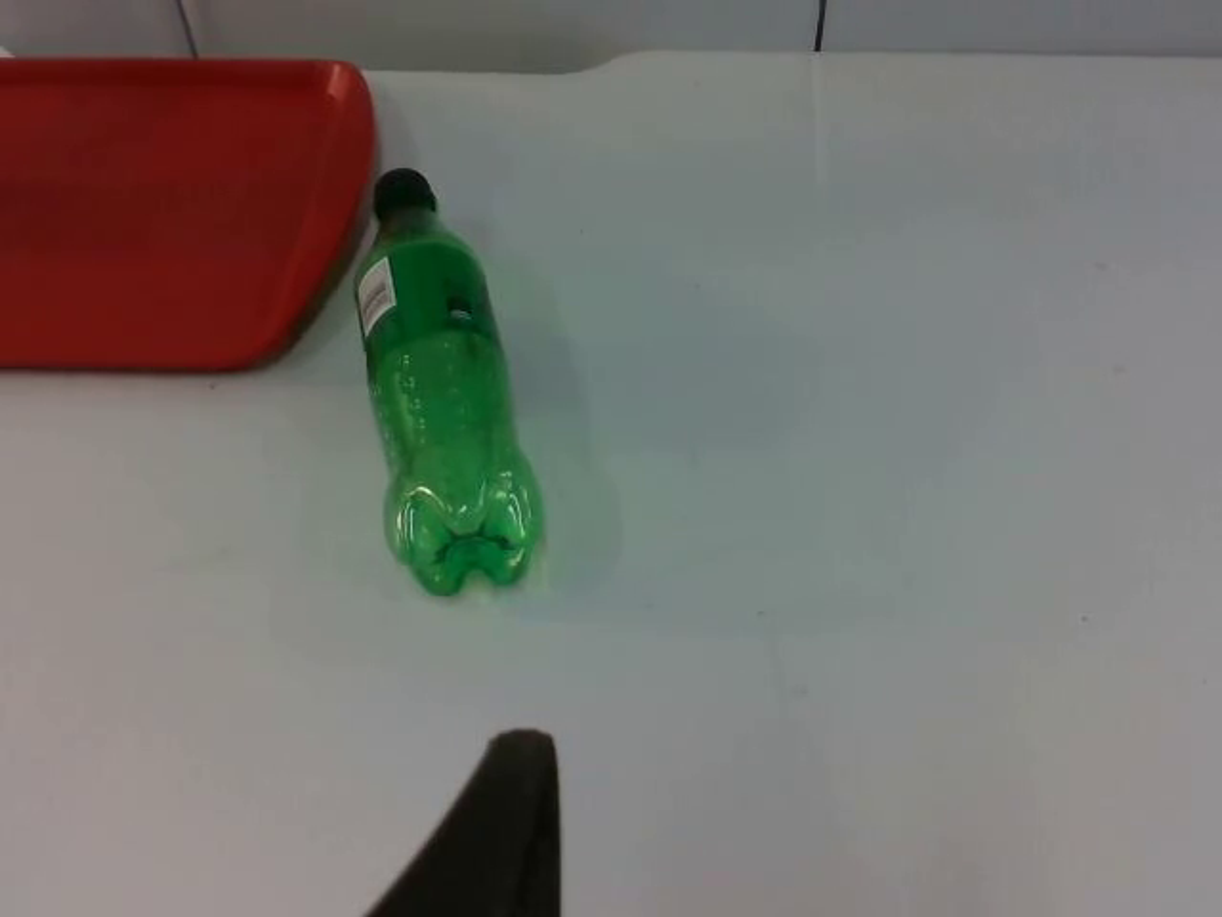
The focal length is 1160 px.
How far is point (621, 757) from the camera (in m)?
0.429
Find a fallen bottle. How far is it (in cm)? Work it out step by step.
Location: (438, 392)
Edge pixels: (369, 389), (507, 371)
Span in the image = √((507 - 369)² + (389 - 371)²) = 139 px
Physical span ≈ 6.0 cm
Distance from the camera = focal length × physical span / span in the image = 1160 × 6.0 / 139 = 50.1 cm
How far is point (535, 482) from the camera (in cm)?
51.5
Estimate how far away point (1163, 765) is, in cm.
42.4
